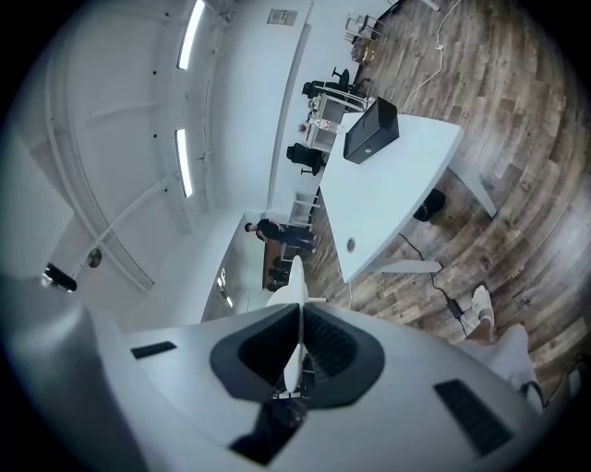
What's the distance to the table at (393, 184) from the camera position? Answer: 33.5 centimetres
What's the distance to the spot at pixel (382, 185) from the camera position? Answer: 38.1 centimetres
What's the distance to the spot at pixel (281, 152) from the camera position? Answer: 308.4 centimetres
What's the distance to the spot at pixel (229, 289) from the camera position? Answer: 488.8 centimetres
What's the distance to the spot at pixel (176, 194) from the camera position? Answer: 226.1 centimetres
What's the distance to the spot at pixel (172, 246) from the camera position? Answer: 253.3 centimetres
